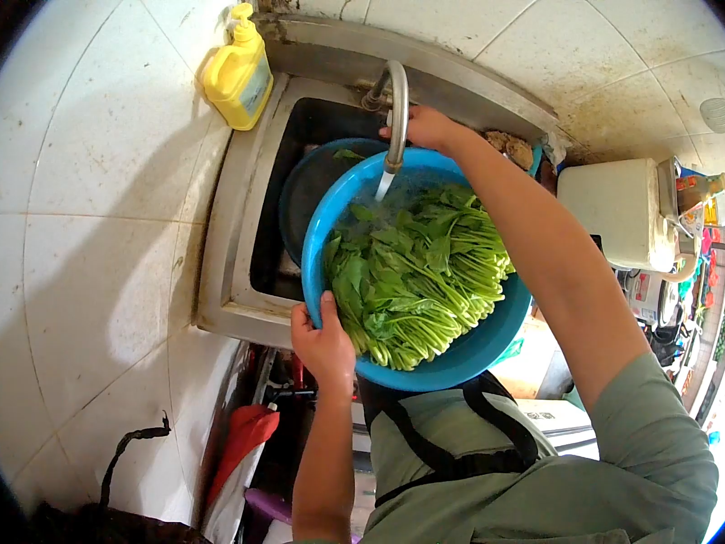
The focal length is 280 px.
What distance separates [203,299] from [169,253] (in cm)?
15.0

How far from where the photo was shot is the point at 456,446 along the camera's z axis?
0.301 meters

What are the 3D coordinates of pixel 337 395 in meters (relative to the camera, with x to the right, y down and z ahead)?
(-0.035, 0.169, 0.355)

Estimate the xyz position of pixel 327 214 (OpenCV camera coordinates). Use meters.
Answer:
(-0.051, -0.084, 0.404)

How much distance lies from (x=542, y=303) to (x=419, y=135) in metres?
0.297

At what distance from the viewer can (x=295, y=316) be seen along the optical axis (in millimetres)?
387

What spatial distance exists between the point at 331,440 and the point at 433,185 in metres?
0.437

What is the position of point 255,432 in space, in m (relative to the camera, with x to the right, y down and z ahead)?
(-0.325, 0.475, 0.689)

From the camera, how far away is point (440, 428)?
35.9cm

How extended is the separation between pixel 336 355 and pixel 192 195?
344mm

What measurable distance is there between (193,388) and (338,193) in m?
0.540

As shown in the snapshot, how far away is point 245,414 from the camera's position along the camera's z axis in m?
0.770

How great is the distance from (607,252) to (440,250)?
41.0cm

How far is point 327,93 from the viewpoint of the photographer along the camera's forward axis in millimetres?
475

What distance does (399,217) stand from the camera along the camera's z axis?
44.9 cm

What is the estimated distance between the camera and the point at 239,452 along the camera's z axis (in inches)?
24.87

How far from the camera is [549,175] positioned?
0.550 meters

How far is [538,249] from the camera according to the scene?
0.246m
